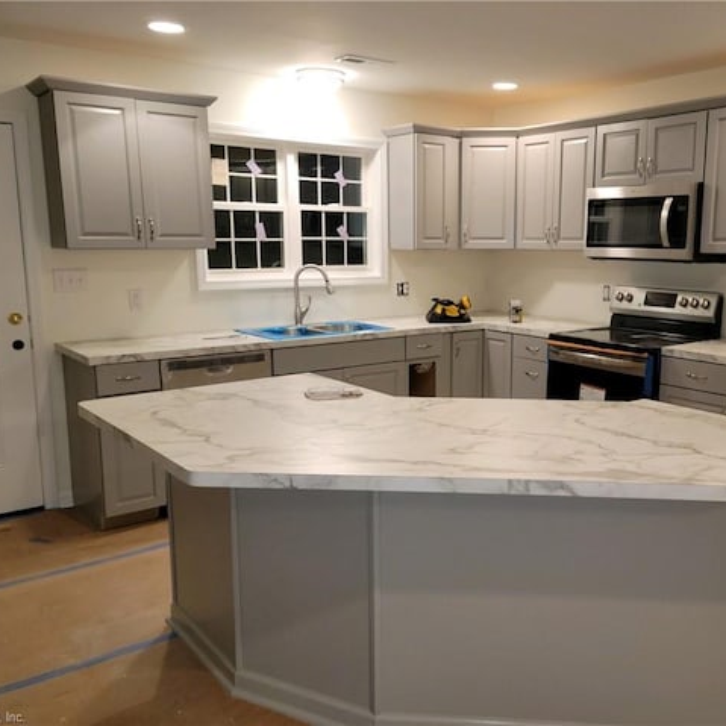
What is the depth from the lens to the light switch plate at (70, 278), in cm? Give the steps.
Edges: (53, 280), (87, 280)
Real span parallel to the image plane ≈ 18.1 cm
Span in the image = 87 − 53 = 34 px
Focal length ≈ 750 px
Distance = focal length × real span ÷ span in the image = 750 × 18.1 ÷ 34 = 399.3 cm
